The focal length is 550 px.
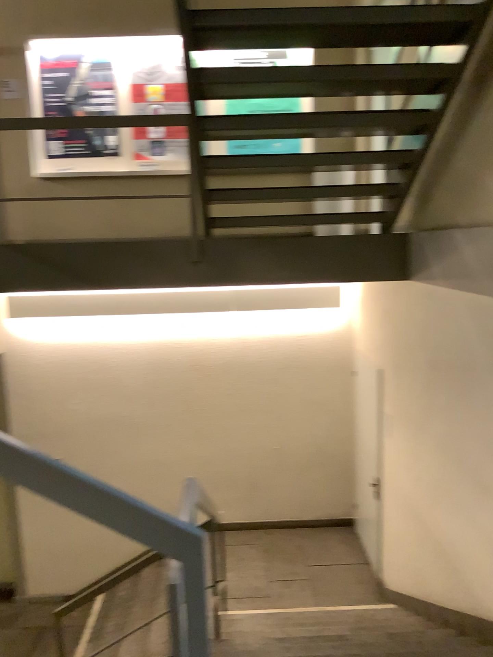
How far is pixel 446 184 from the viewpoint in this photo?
12.3 ft

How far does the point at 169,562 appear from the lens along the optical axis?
128cm

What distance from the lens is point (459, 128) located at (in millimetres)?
3363

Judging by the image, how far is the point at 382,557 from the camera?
13.8ft

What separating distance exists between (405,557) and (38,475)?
3109 millimetres

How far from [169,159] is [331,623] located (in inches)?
130

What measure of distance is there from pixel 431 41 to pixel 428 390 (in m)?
2.21

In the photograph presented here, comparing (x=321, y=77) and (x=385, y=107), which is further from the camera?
(x=385, y=107)

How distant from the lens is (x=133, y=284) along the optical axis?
4.03m

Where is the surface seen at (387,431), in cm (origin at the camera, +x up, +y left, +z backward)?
(-79, -102, -393)

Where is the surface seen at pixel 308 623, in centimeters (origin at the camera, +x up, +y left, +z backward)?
(-197, -41, -356)

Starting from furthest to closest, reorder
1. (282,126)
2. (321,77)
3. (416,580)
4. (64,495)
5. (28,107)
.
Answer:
(28,107) > (416,580) > (282,126) > (321,77) > (64,495)

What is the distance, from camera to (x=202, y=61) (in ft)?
9.18

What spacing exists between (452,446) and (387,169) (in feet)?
6.46

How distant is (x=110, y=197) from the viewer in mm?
4020

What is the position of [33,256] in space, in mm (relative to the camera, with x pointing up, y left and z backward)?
(483, 1585, -4082)

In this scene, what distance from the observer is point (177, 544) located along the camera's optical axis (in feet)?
4.16

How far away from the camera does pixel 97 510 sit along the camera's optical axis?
122 cm

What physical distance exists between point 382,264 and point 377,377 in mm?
943

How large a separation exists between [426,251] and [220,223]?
150 centimetres

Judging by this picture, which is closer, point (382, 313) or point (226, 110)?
point (226, 110)

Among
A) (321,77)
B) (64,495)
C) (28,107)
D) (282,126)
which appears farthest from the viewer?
(28,107)

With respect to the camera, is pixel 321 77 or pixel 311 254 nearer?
pixel 321 77
